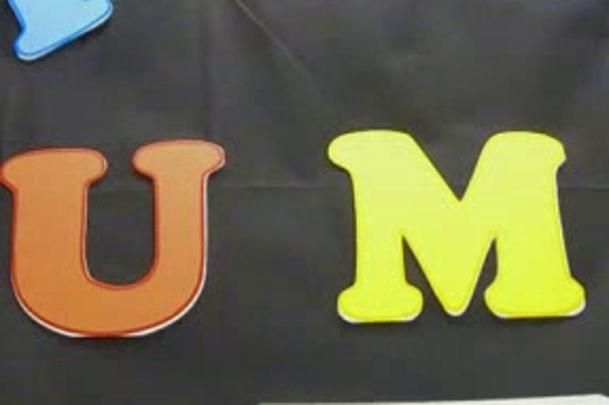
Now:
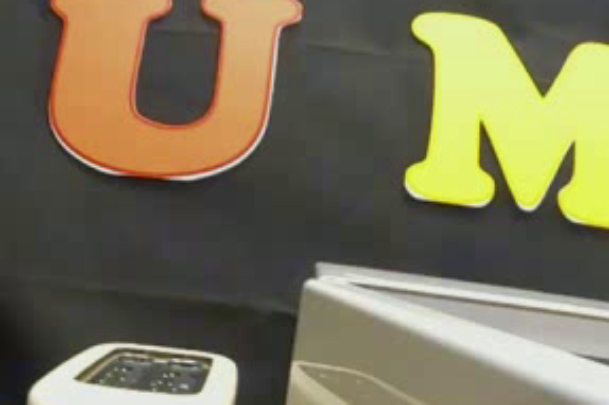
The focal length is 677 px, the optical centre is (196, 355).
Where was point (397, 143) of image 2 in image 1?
[328, 270]
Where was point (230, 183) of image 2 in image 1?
[180, 333]
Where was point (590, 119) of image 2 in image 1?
[508, 213]
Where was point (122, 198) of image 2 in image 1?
[87, 358]
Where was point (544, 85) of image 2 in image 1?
[459, 188]
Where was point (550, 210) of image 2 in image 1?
[479, 311]
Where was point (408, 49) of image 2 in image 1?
[327, 177]
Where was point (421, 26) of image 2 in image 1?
[336, 150]
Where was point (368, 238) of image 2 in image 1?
[310, 366]
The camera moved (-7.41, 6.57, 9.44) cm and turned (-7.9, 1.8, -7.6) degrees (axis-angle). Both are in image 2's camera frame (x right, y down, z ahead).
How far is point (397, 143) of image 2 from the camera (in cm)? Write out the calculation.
Same point in image 1: (328, 270)
Lens distortion: too large to triangulate
Estimated depth ≈ 74.0 cm
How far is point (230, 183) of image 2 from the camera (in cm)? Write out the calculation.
Same point in image 1: (180, 333)
Lens distortion: too large to triangulate
Estimated depth ≈ 76.7 cm
